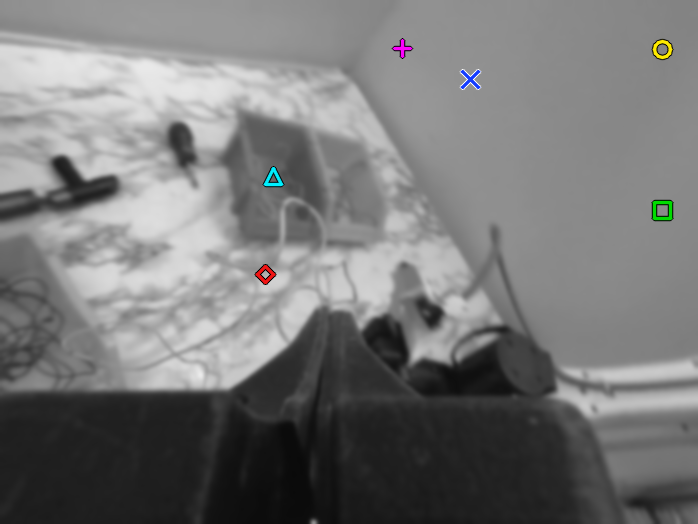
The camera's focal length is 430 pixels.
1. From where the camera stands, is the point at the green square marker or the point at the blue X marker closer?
Looks like the point at the green square marker.
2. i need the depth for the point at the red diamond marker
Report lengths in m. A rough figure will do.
Somewhere near 0.60 metres.
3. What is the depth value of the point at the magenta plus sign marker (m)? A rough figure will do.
Roughly 0.89 metres from the viewpoint.
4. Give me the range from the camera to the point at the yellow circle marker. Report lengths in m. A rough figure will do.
I'd say 0.61 metres.
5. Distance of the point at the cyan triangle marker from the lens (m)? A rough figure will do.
Maybe 0.68 metres.
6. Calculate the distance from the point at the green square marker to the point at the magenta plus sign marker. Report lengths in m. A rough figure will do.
Close to 0.58 metres.
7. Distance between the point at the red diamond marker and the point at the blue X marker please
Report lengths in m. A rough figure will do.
About 0.55 metres apart.
